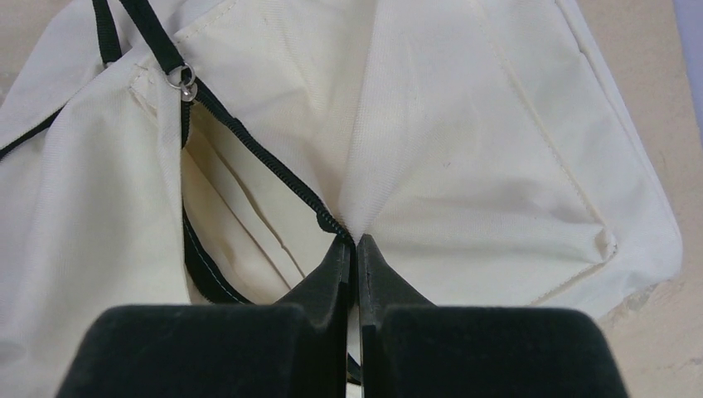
depth at the spot at pixel (428, 376): 3 centimetres
camera range to the spot at pixel (16, 258): 21 centimetres
camera range to the spot at pixel (549, 247): 25 centimetres
line length the spot at pixel (428, 376) to the spot at pixel (16, 258): 27 centimetres
